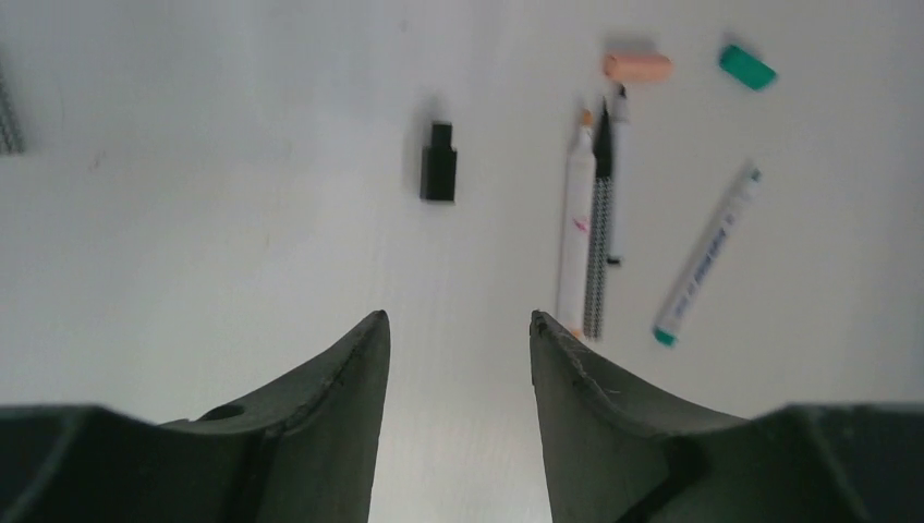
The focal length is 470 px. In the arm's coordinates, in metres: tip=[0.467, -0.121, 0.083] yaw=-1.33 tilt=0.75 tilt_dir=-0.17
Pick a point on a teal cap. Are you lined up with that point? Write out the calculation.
Teal cap: pixel (739, 64)
Going straight down, the gripper lands at: (408, 274)
Error right in the picture: about 0.174 m
Error up in the picture: about 0.098 m
Picture right, in the arm's axes = (cos(yaw), sin(yaw)) = (cos(-1.33), sin(-1.33)) = (0.238, -0.971)
Picture up, in the arm's axes = (-sin(yaw), cos(yaw)) = (0.971, 0.238)
Move = error right * picture right + error up * picture up = 0.174 * (0.238, -0.971) + 0.098 * (0.971, 0.238) = (0.137, -0.146) m
Target = tip + move = (0.467, -0.121) + (0.137, -0.146) = (0.604, -0.267) m
Distance to move = sqrt(0.137^2 + (-0.146)^2) = 0.200 m
Lined up (within 0.02 m)? 0.200 >= 0.02, so no
